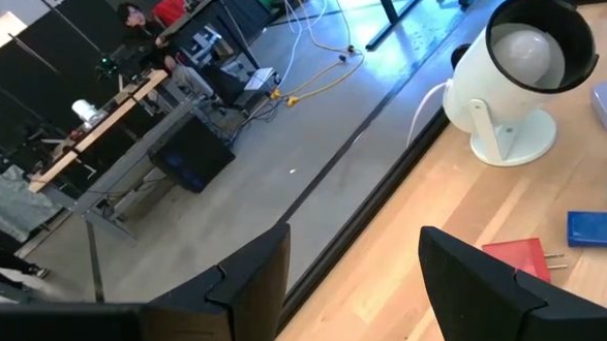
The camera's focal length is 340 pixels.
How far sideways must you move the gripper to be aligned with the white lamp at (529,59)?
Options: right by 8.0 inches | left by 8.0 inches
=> right by 8.0 inches
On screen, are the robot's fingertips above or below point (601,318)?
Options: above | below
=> above
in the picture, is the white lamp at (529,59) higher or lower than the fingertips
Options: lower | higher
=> higher
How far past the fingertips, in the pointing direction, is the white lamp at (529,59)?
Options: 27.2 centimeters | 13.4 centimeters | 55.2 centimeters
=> 27.2 centimeters
